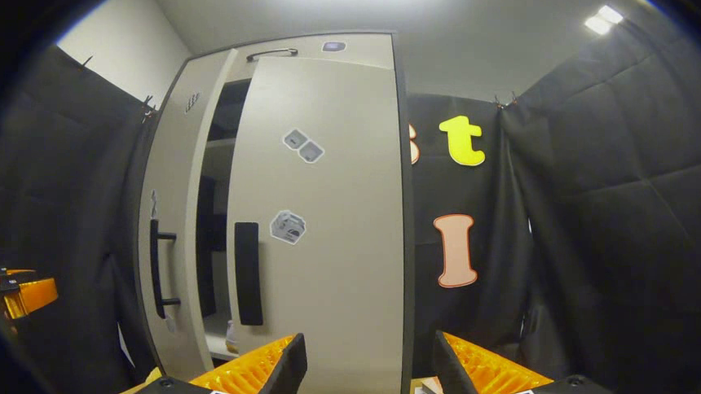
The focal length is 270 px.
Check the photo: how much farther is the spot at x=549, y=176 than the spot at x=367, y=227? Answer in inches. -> 14.4 in
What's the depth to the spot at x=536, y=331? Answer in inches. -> 27.5 in
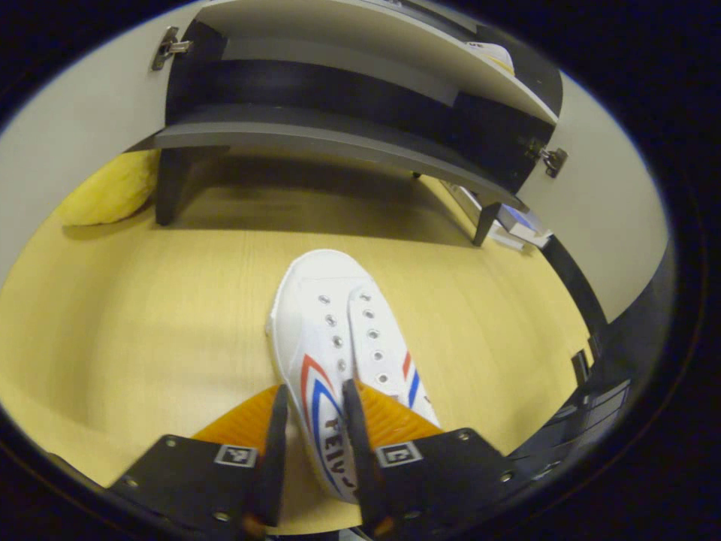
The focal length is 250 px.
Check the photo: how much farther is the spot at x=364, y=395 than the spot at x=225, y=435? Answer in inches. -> 2.2 in
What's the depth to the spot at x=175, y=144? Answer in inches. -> 5.0 in
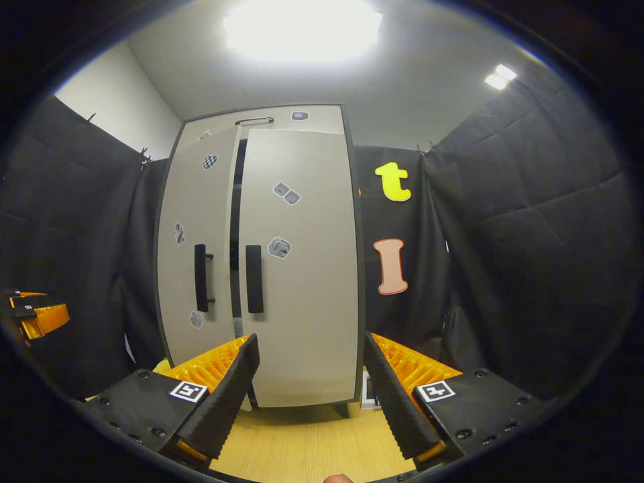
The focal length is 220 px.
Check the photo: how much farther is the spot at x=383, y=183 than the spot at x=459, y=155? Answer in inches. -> 13.6 in
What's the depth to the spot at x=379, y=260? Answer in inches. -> 42.9 in
